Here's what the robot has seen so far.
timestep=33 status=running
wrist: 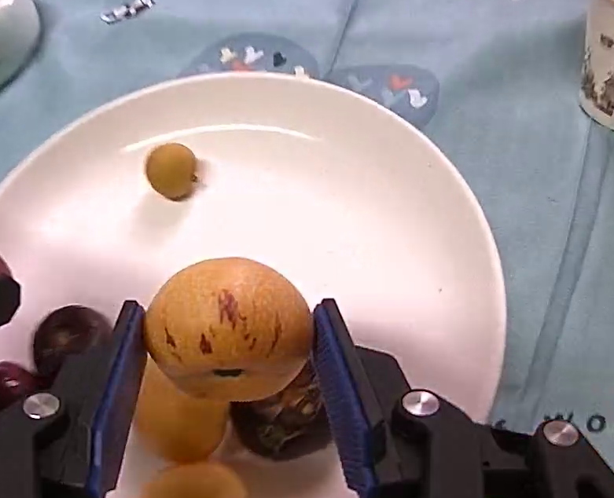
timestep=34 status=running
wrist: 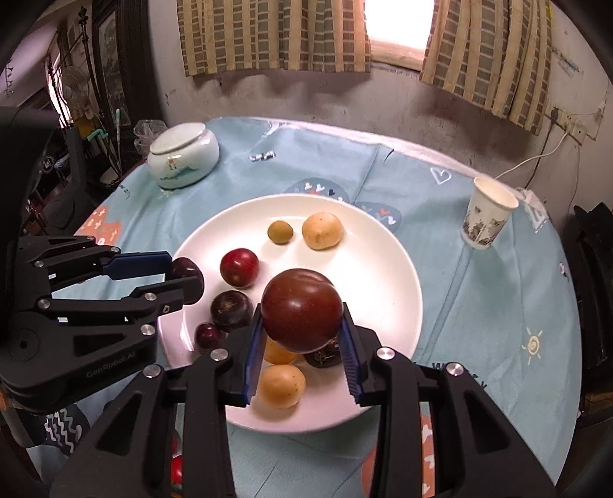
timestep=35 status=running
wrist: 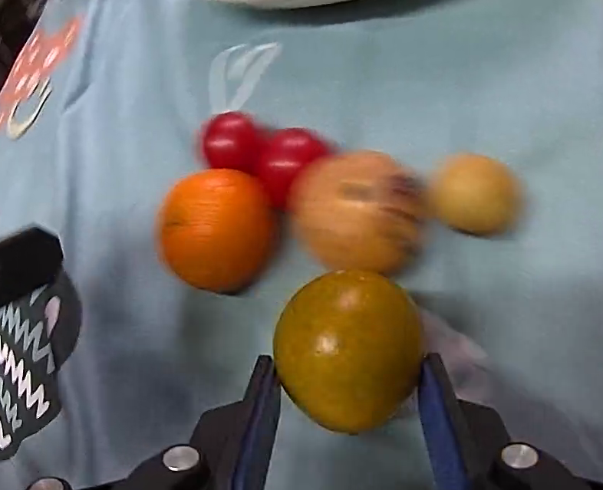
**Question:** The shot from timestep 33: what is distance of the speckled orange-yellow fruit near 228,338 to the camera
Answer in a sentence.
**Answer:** I'd estimate 10 cm.

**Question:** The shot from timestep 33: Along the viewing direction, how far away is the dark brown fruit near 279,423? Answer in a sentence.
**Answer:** Its depth is about 16 cm.

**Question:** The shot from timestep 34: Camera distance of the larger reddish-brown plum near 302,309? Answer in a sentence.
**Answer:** I'd estimate 10 cm.

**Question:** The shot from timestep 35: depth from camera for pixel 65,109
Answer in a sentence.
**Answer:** Pixel 65,109 sits about 33 cm away.

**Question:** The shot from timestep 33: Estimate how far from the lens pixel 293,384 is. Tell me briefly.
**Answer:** Looks like 17 cm.

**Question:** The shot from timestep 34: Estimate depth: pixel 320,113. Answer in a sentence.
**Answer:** It's 89 cm away.

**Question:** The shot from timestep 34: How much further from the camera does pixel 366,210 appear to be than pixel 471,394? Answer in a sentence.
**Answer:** It's 26 cm farther away.

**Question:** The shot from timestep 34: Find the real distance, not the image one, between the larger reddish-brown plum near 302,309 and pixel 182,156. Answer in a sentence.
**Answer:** That's roughly 34 cm.

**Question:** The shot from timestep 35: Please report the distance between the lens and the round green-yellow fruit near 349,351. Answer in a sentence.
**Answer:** The camera is 10 cm from the round green-yellow fruit near 349,351.

